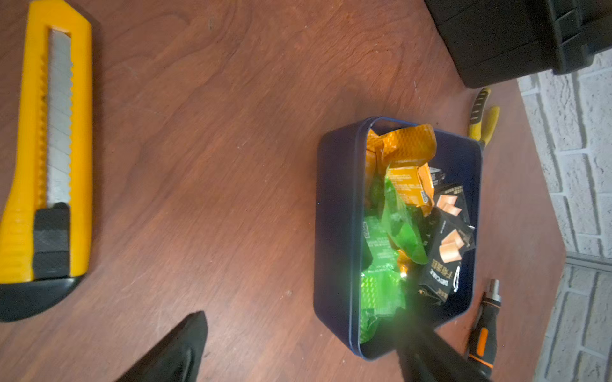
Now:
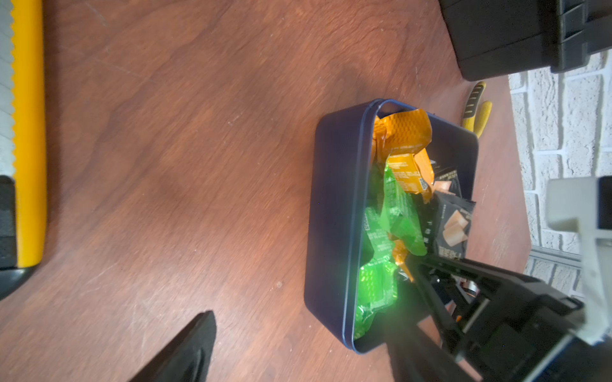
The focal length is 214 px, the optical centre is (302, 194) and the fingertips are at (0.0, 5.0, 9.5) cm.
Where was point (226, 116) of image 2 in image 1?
[235, 142]
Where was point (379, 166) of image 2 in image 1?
[381, 178]
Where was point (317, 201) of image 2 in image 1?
[321, 213]
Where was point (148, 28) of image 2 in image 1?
[170, 76]
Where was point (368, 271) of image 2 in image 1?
[368, 277]
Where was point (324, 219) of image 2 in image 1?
[328, 230]
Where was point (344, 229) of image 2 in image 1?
[346, 238]
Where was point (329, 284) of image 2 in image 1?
[333, 290]
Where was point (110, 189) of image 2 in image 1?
[140, 210]
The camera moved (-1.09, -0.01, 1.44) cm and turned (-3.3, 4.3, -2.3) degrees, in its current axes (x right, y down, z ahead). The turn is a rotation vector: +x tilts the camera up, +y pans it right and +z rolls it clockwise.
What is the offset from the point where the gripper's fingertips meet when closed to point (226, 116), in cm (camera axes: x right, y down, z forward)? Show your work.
In image 1: (235, 142)
Lens distortion: small
Corrected for the turn = (235, 142) rotated by (3.3, -4.3, 2.3) degrees = (218, 124)
Disparity in x = 218 - 226 = -8 px, too small to triangulate
Estimated depth ≈ 14.6 cm
Right of the camera ≈ -5.2 cm
Down from the camera ≈ -5.0 cm
From the fingertips = (right, down, depth) - fingertips = (-5.2, -5.0, 14.6) - (0.0, 5.0, 9.5) = (-5.2, -10.0, 5.1) cm
Is that point where the fingertips would close? no
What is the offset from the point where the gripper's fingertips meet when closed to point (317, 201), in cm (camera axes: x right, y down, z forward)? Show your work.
In image 1: (321, 213)
Lens distortion: small
Corrected for the turn = (321, 213) rotated by (3.3, -4.3, 2.3) degrees = (304, 201)
Disparity in x = 304 - 317 = -13 px
Pixels from centre = 304 - 302 = 2 px
Depth = (focal length · move right - pixels from centre · move ahead) / disparity = (214 · (-1.09) - 2 · 1.44) / (-13) = (-233.26 - 2.88) / (-13) = -236.14 / (-13) = 18.2 cm
Right of the camera = (x - centre x) · depth / focal length = (317 - 302) · 18.2 / 214 = 1.3 cm
Down from the camera = (y - centre y) · depth / focal length = (201 - 194) · 18.2 / 214 = 0.6 cm
From the fingertips = (right, down, depth) - fingertips = (1.3, 0.6, 18.2) - (0.0, 5.0, 9.5) = (1.3, -4.4, 8.7) cm
Is that point where the fingertips would close? no
